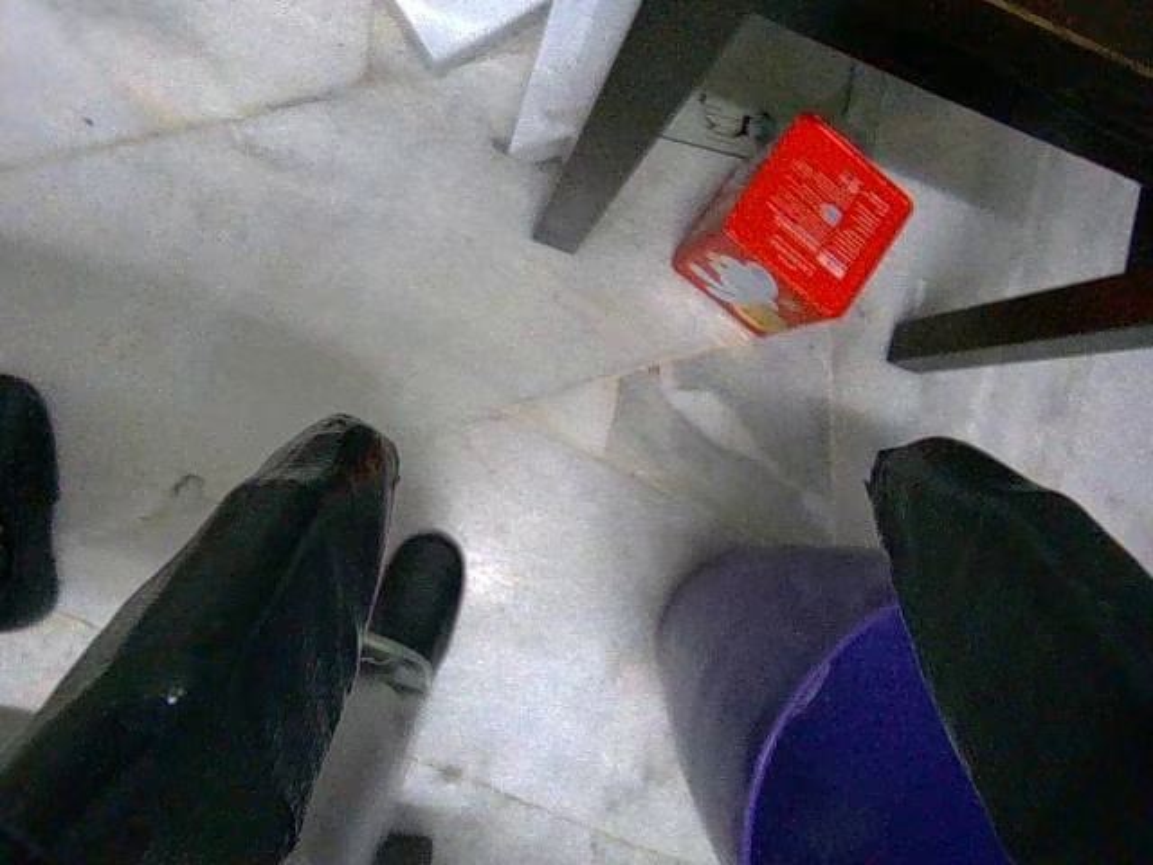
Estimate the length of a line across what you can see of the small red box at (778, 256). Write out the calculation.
Actual span ≈ 15.5 cm
Edge pixels: (733, 313), (860, 153)
Span in pixels = √((860 - 733)² + (313 - 153)²) = 204 px
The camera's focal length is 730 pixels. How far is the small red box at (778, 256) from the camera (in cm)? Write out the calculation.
Depth = focal length × actual span / span in pixels = 730 × 15.5 / 204 = 55.5 cm
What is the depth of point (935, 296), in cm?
68.3
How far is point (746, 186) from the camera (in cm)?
51.9
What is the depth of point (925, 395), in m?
0.690
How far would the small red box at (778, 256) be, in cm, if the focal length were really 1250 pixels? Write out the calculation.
Depth = focal length × actual span / span in pixels = 1250 × 15.5 / 204 = 95.0 cm
